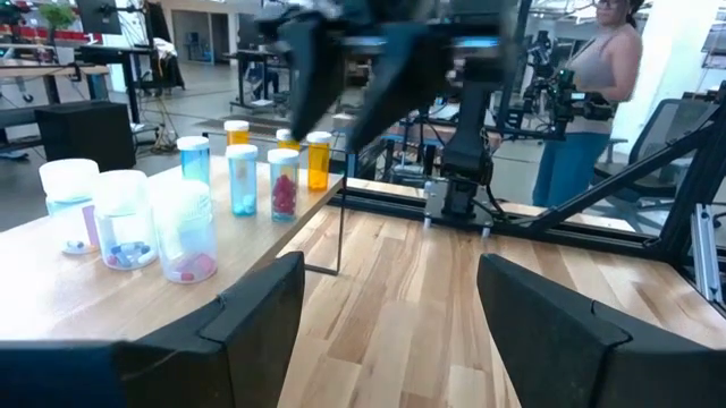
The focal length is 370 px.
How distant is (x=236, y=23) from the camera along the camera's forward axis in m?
4.93

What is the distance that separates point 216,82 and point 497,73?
18.491 feet

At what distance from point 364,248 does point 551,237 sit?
345 millimetres

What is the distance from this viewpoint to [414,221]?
70.7 cm

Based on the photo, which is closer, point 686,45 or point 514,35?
point 514,35

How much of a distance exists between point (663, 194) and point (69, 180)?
3032 mm

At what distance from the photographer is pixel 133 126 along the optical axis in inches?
147.40

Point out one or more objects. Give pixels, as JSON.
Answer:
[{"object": "person", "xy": [622, 59]}]

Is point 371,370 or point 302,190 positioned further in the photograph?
point 302,190

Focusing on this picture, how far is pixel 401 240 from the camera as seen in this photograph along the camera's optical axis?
0.63 metres

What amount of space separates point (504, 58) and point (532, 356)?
0.19 meters

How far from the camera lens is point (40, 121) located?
268.6cm

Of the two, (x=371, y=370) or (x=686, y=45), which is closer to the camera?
(x=371, y=370)

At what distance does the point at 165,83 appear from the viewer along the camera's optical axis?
463.6cm

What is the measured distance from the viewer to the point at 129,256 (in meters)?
0.25

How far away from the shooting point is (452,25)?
9.54 inches

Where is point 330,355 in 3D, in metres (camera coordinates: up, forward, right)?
(-0.155, 0.382, -0.036)

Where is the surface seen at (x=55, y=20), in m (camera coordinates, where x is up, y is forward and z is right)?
(1.616, 3.161, -2.694)
